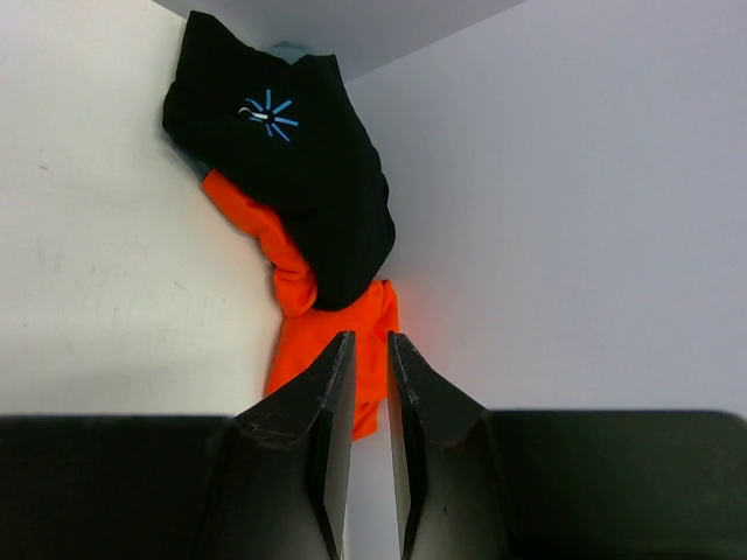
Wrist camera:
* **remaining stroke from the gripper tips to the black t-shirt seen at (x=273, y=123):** 27.2 centimetres
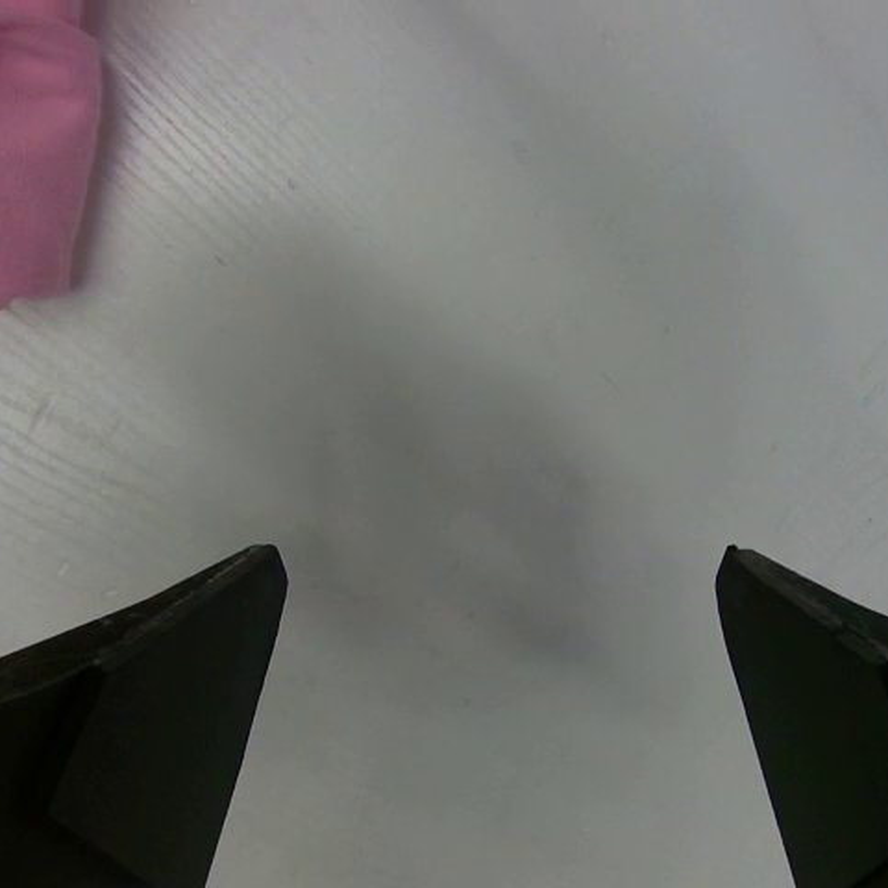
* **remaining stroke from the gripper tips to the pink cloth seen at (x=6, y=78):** 5.8 centimetres
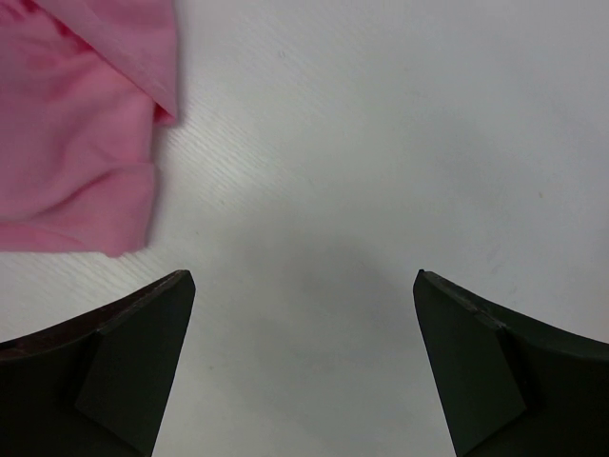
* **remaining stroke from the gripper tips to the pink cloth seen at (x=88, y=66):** 12.6 centimetres
